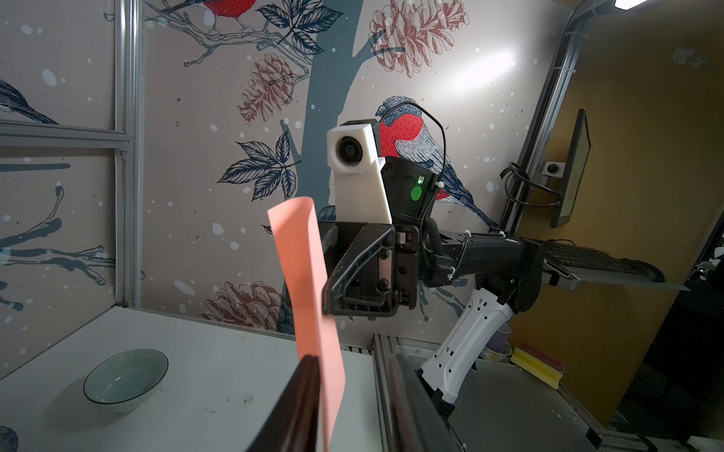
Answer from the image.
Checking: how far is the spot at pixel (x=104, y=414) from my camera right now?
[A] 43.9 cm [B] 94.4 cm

[A] 43.9 cm

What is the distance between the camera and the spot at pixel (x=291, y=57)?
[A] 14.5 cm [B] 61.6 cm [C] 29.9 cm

[B] 61.6 cm

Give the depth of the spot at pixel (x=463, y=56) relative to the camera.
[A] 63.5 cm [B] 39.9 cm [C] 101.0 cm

[A] 63.5 cm

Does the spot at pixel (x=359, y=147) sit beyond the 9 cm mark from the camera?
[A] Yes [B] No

[A] Yes

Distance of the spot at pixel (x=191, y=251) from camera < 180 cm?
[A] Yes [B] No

[A] Yes

